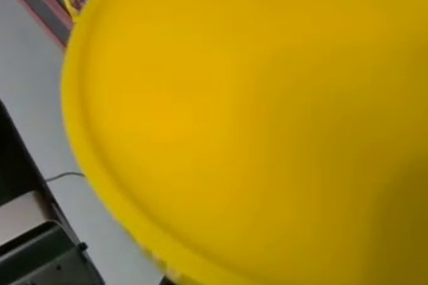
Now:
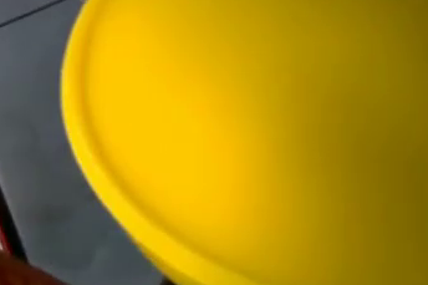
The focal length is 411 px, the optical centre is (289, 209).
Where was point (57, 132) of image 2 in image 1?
out of view
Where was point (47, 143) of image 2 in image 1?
out of view
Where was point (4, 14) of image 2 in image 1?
out of view
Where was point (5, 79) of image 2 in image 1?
out of view
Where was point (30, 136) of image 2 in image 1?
out of view
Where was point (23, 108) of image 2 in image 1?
out of view
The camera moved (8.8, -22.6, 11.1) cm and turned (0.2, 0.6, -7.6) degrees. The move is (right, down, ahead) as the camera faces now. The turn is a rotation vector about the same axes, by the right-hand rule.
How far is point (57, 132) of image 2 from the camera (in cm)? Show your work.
In image 1: out of view, so can't triangulate
Estimated depth ≈ 33.0 cm
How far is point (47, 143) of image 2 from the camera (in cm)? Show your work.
In image 1: out of view, so can't triangulate
Estimated depth ≈ 32.5 cm
